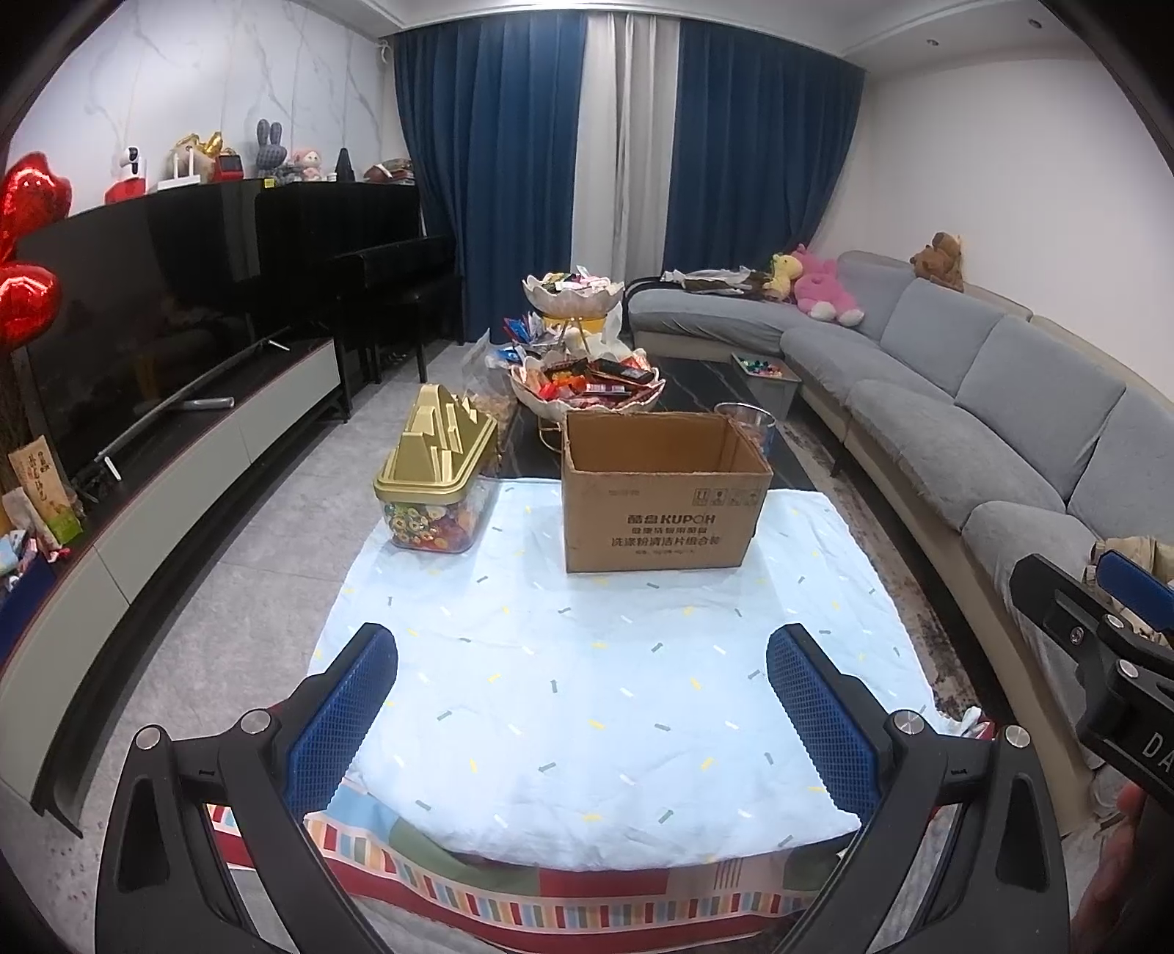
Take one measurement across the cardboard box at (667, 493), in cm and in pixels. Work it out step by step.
Actual span ≈ 20.5 cm
Edges: (667, 412), (667, 568)
Span in pixels = 568 − 412 = 156 px
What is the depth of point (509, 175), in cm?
216.9
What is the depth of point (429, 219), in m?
2.398
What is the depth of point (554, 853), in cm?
28.1
